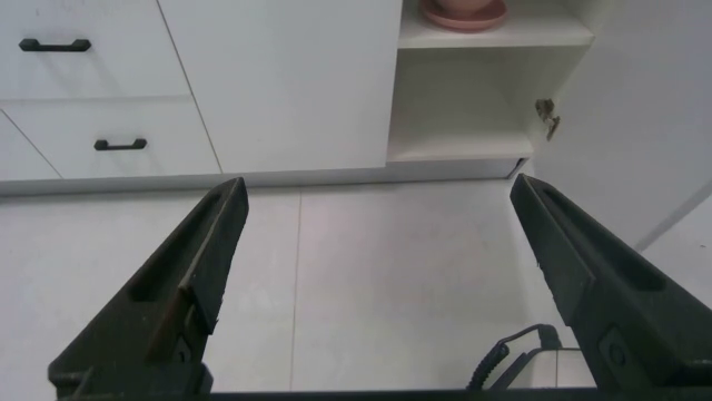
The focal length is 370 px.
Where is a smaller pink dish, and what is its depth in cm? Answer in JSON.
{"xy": [485, 18], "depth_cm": 69.4}
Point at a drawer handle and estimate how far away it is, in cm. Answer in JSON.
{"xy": [30, 45], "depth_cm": 59.7}
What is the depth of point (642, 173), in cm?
62.3
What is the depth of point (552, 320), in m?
0.767
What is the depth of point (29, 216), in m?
0.913
